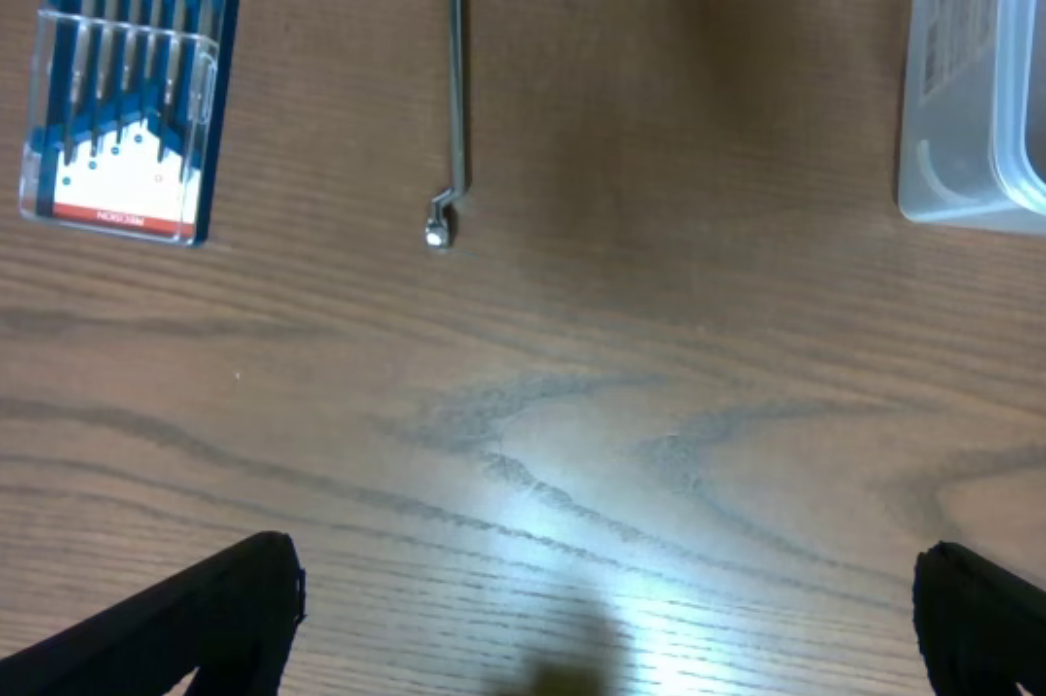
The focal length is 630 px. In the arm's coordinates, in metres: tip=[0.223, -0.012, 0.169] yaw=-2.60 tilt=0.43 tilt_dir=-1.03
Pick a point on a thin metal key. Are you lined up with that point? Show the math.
Thin metal key: pixel (438, 236)
Spot straight below the gripper: (606, 417)
Gap right in the picture ~ -0.072 m
Gap up in the picture ~ 0.077 m
Picture right, in the arm's axes = (cos(yaw), sin(yaw)) = (cos(-2.60), sin(-2.60)) = (-0.857, -0.516)
Picture up, in the arm's axes = (-sin(yaw), cos(yaw)) = (0.516, -0.857)
Move = gap right * picture right + gap up * picture up = -0.072 * (-0.857, -0.516) + 0.077 * (0.516, -0.857) = (0.101, -0.029) m
New position = tip + move = (0.223, -0.012) + (0.101, -0.029) = (0.324, -0.041) m
Distance to move = sqrt(0.101**2 + (-0.029)**2) = 0.105 m
Lined up (within 0.02 m)? 0.105 >= 0.02, so no
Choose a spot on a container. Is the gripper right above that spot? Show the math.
Container: pixel (1021, 164)
Spot straight below the gripper: (606, 417)
Gap right in the picture ~ 0.114 m
Gap up in the picture ~ 0.085 m
Picture right, in the arm's axes = (cos(yaw), sin(yaw)) = (cos(-2.60), sin(-2.60)) = (-0.857, -0.516)
Picture up, in the arm's axes = (-sin(yaw), cos(yaw)) = (0.516, -0.857)
Move = gap right * picture right + gap up * picture up = 0.114 * (-0.857, -0.516) + 0.085 * (0.516, -0.857) = (-0.054, -0.132) m
New position = tip + move = (0.223, -0.012) + (-0.054, -0.132) = (0.169, -0.144) m
Distance to move = sqrt((-0.054)**2 + (-0.132)**2) = 0.143 m
Lined up (within 0.02 m)? 0.143 >= 0.02, so no
